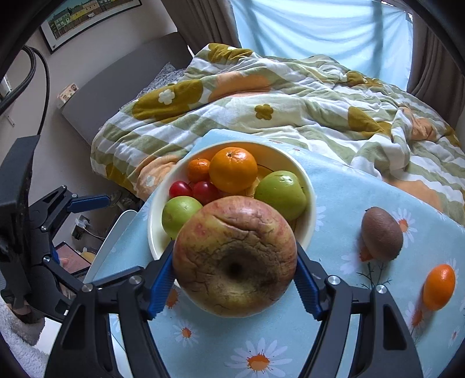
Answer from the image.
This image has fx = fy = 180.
For the orange located at [233, 171], the width is 5.6 centimetres.
The z-distance from the camera to the orange located at [233, 171] is 19.7 centimetres.
From the viewpoint of this photo, the large wrinkled red-yellow apple is 8.0 centimetres away.
In this image, the depth of the brown kiwi is roughly 13.3 centimetres.
